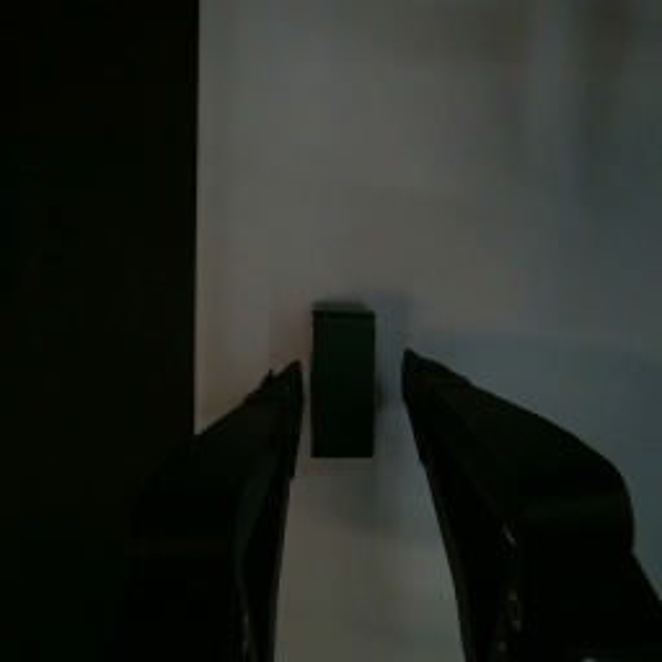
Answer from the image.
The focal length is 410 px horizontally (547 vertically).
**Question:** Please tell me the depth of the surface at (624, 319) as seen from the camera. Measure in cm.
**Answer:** Approximately 16.7cm

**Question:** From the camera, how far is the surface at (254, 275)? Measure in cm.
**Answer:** Approximately 16.3cm

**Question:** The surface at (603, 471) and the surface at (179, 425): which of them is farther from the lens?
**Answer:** The surface at (179, 425)

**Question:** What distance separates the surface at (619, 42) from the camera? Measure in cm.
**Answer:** Approximately 15.5cm

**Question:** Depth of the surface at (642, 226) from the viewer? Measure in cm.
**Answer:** Approximately 16.3cm

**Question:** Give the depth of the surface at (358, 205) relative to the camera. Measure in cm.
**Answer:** Approximately 16.3cm

